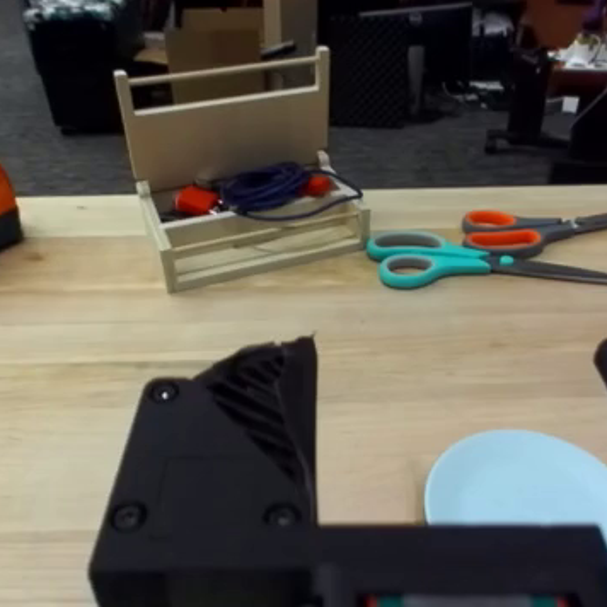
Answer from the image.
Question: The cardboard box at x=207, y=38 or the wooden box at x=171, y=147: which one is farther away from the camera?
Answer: cardboard box

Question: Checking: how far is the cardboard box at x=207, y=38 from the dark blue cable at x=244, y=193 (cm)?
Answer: 240.3

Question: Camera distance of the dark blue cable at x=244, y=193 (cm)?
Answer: 56.1

